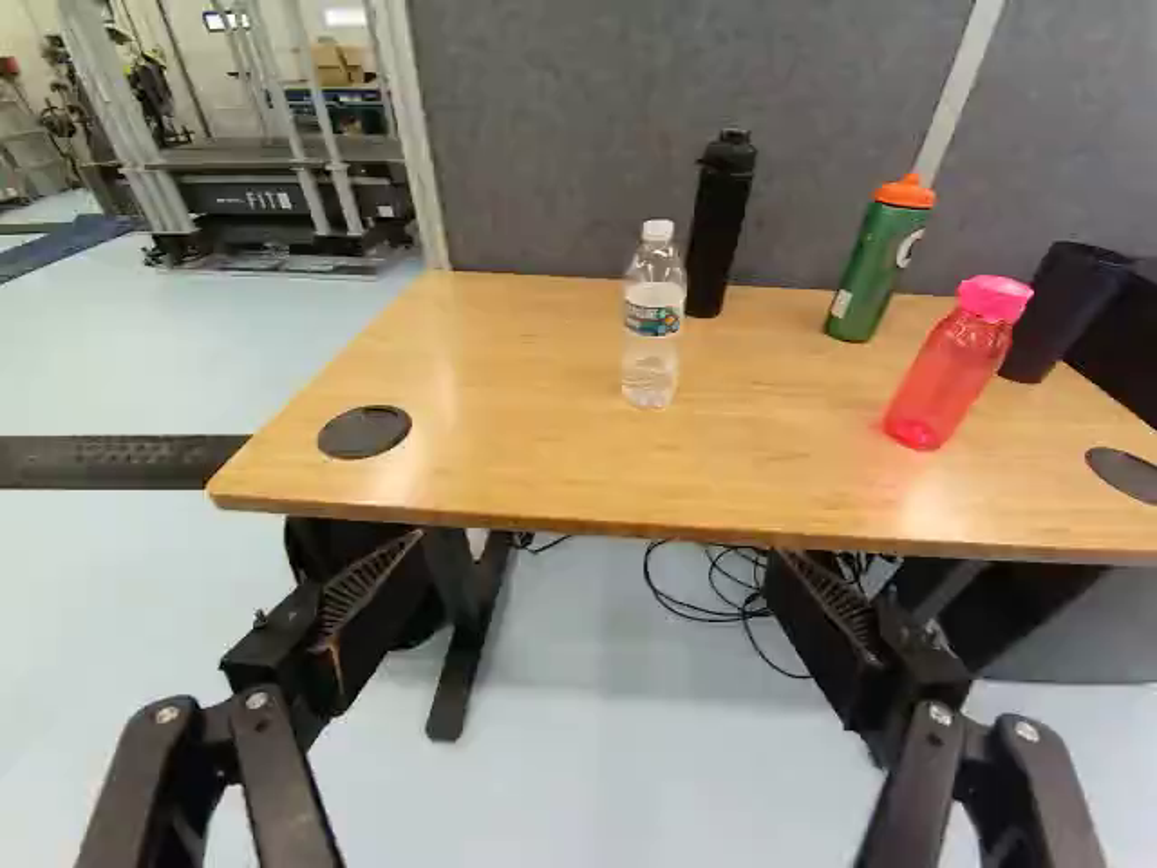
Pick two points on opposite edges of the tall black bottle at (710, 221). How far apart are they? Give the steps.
Real size ≈ 6.8 cm
Opposite edges: (693, 219), (739, 226)
Size in the image = √((739 - 693)² + (226 - 219)²) = 47 px
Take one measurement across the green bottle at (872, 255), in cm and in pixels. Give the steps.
Real size ≈ 6.7 cm
Opposite edges: (855, 247), (901, 269)
Size in the image = √((901 - 855)² + (269 - 247)²) = 51 px
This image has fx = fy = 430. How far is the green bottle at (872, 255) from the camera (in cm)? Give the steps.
Depth = focal length × real size / size in the image = 430 × 6.7 / 51 = 56.5 cm
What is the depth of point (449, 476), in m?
0.424
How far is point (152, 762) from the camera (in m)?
0.086
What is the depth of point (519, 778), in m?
0.788
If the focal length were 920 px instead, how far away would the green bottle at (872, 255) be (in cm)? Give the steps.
Depth = focal length × real size / size in the image = 920 × 6.7 / 51 = 120.9 cm
